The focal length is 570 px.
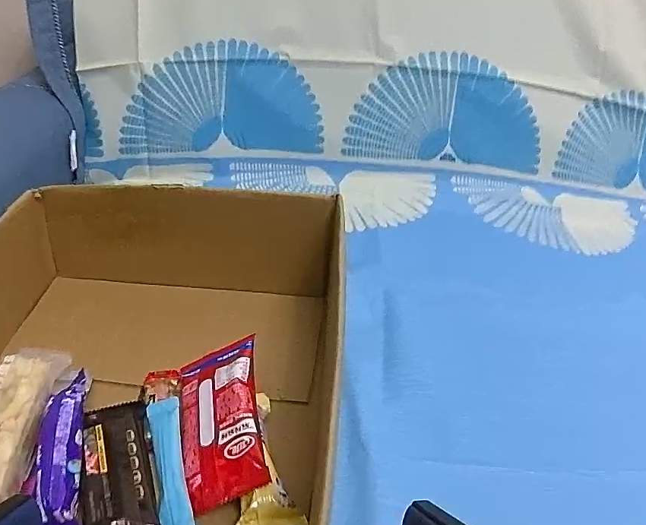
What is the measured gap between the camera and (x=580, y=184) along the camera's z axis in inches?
30.06

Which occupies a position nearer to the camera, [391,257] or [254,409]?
[254,409]

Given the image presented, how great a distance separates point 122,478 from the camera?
0.308 m

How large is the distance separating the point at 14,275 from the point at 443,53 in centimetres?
57.7

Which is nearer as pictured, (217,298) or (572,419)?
(572,419)

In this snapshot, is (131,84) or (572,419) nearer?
(572,419)

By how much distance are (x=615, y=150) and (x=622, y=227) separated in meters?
0.115

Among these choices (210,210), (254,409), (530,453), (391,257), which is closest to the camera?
(254,409)

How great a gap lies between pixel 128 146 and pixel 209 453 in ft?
1.753

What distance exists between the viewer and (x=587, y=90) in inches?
28.11

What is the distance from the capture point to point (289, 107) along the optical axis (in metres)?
0.735

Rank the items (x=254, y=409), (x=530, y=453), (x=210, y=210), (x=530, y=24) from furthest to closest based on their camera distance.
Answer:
(x=530, y=24) > (x=210, y=210) > (x=530, y=453) > (x=254, y=409)

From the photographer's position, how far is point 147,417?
0.358m

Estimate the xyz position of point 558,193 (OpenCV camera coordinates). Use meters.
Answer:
(0.336, -0.108, 0.759)

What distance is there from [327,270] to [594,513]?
0.295 meters

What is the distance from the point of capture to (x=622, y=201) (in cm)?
75.7

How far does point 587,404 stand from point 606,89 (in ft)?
1.588

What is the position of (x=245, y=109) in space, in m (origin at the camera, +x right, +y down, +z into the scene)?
(-0.095, -0.204, 0.733)

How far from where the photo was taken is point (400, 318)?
21.10 inches

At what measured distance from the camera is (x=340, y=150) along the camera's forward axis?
2.486ft

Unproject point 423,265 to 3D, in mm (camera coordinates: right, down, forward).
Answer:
(109, 1, 611)

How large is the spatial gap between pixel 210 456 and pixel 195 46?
0.559 meters

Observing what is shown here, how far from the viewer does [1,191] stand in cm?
52.4
